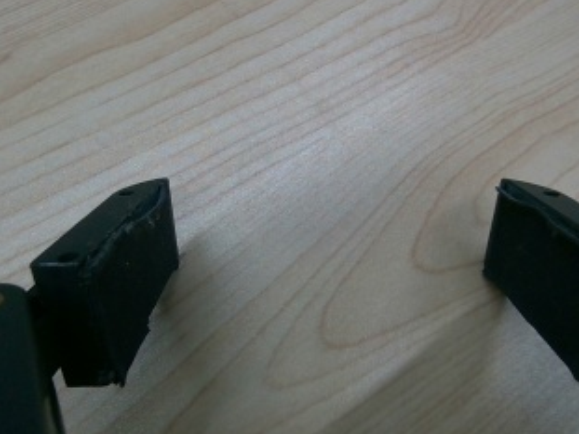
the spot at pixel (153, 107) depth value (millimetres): 123
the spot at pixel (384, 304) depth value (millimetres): 97
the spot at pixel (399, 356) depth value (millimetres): 92
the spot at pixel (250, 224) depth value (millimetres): 106
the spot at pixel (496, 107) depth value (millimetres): 120
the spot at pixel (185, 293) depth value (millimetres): 100
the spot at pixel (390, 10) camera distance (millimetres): 138
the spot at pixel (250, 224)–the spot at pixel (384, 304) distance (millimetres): 39
